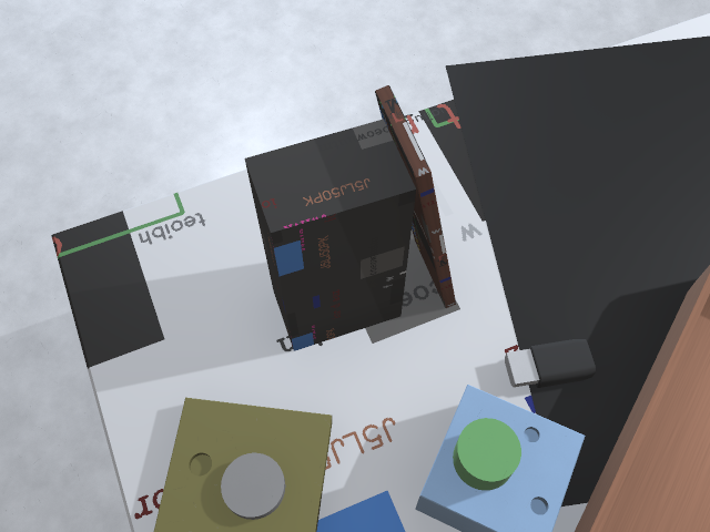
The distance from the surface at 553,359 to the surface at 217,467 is 208 mm.
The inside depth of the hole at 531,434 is 4 mm.
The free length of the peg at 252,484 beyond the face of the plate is 8 mm.
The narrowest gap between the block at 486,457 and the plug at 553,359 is 22 mm.
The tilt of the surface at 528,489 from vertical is 90°.
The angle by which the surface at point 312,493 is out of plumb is 90°.
